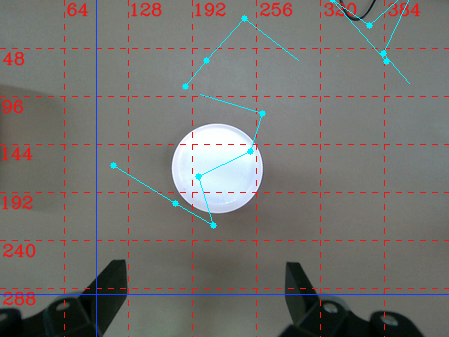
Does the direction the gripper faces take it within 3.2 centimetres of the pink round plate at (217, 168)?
Yes.
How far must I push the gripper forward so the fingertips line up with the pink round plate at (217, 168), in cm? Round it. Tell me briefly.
Looks like 40 centimetres.
